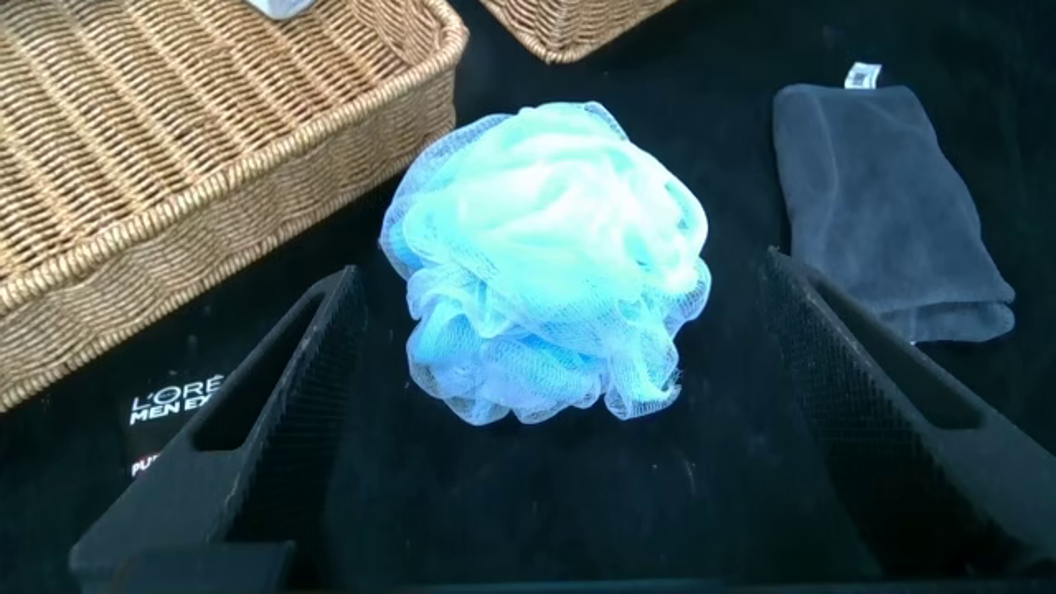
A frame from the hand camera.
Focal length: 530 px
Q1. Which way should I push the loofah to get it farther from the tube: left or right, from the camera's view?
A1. right

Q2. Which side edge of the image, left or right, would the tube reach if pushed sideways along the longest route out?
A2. right

